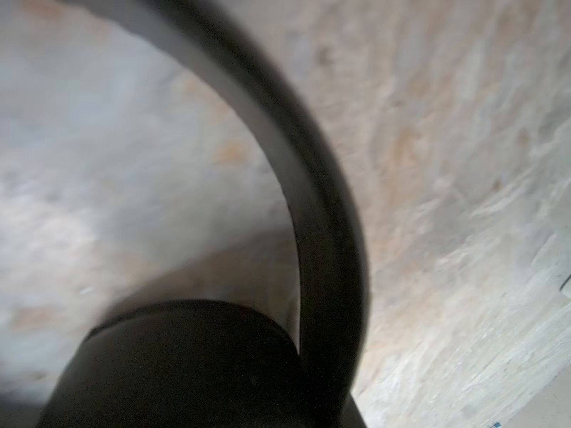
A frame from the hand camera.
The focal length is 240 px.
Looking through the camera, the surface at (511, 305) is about 15.6 cm away.
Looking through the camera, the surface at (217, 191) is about 6.3 cm away.
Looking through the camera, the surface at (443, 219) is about 9.6 cm away.
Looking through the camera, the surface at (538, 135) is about 9.5 cm away.
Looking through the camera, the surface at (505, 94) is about 8.1 cm away.
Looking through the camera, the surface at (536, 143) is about 9.7 cm away.
